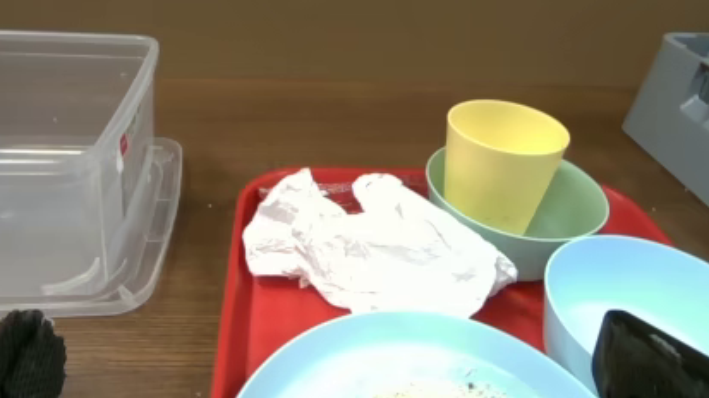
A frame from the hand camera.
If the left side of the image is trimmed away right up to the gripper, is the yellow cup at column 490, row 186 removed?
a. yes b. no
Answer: b
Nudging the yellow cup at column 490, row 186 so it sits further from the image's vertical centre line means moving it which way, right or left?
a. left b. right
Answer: b
